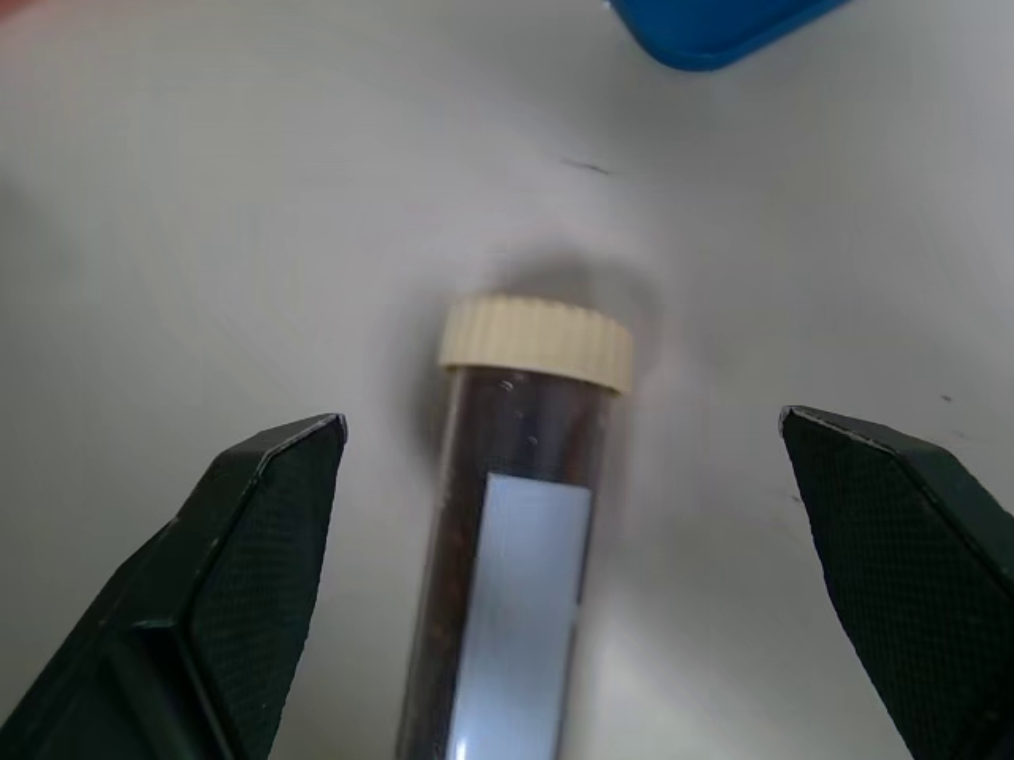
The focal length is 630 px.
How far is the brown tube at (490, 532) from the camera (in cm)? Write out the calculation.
Real span ≈ 2.5 cm
Edges: (435, 526), (585, 543)
Span in the image = sqrt((585 - 435)^2 + (543 - 526)^2) = 151 px
Depth = focal length * real span / span in the image = 630 * 2.5 / 151 = 10.4 cm
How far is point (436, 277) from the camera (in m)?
0.129
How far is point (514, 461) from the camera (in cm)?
10.4
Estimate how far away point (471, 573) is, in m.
0.101
